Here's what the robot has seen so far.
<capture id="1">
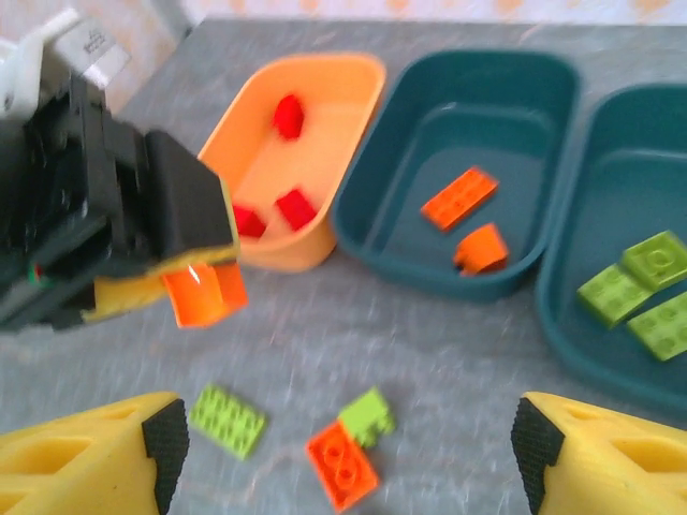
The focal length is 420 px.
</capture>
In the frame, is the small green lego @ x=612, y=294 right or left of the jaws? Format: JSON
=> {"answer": "right"}
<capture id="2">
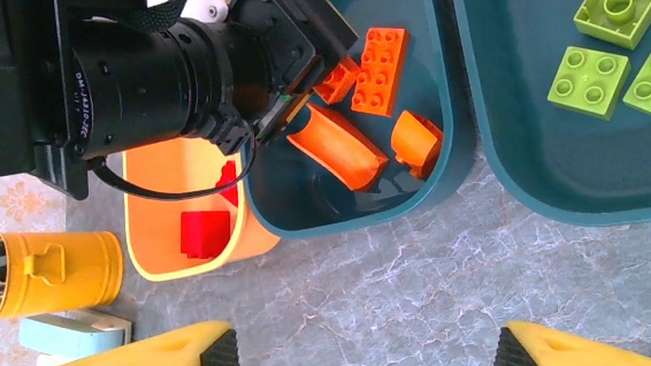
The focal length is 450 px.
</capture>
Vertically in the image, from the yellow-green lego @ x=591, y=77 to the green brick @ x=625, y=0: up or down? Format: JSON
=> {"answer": "up"}
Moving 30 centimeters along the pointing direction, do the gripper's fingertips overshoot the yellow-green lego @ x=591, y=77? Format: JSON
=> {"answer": true}
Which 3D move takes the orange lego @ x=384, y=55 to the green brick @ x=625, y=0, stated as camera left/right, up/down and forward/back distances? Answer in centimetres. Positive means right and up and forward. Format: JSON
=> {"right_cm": 12.2, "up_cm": 0.5, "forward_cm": -9.5}
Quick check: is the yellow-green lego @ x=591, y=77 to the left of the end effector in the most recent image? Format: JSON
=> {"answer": false}
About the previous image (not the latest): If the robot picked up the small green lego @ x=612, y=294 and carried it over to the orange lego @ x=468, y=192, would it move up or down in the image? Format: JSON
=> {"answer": "up"}
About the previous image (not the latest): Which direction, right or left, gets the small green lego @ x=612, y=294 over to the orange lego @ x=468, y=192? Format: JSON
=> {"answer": "left"}
